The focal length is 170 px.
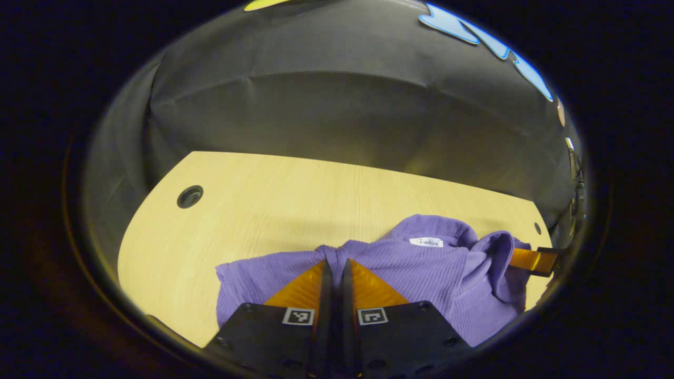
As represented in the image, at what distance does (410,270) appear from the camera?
0.139m

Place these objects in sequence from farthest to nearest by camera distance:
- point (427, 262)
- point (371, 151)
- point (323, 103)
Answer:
point (371, 151) > point (323, 103) > point (427, 262)

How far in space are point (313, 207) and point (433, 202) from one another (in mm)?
218

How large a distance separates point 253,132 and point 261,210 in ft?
0.718

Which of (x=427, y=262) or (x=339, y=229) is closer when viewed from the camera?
(x=427, y=262)

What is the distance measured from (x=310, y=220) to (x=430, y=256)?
162mm

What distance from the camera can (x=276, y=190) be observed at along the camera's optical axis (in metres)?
0.266

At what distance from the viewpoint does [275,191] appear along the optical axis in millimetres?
262

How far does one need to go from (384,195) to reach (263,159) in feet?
0.844

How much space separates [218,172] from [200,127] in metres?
0.209

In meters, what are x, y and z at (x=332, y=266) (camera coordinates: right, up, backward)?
(-0.003, -0.074, -0.137)

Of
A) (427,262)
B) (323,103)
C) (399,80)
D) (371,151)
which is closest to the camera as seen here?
(427,262)

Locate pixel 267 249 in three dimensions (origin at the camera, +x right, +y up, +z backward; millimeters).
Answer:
(-86, -80, -187)

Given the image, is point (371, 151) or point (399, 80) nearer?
point (399, 80)

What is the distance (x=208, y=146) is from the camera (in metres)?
0.365

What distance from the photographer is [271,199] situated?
24.9 centimetres

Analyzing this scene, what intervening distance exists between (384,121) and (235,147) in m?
0.354

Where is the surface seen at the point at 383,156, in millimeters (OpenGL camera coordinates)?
(94, 85, -318)

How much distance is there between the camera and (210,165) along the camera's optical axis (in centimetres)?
30.3

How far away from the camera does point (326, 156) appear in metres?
0.343

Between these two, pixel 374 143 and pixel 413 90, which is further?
pixel 374 143

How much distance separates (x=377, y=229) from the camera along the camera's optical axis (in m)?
0.227

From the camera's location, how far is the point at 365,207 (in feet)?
0.839
